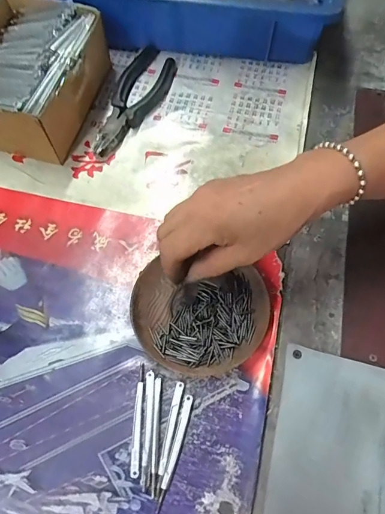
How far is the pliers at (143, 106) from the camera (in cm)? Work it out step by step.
Edges: (172, 58), (94, 156)
True size across the view ~ 14.7 cm
Size in pixels = sqrt((172 - 94)**2 + (156 - 58)**2) = 125 px
Focal length ~ 380 px
Distance from the camera = focal length * true size / size in pixels = 380 * 14.7 / 125 = 44.7 cm
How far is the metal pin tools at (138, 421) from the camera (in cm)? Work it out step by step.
Edges: (140, 366), (135, 479)
True size across the view ~ 9.3 cm
Size in pixels = sqrt((140 - 135)**2 + (479 - 366)**2) = 113 px
Distance from the camera = focal length * true size / size in pixels = 380 * 9.3 / 113 = 31.3 cm
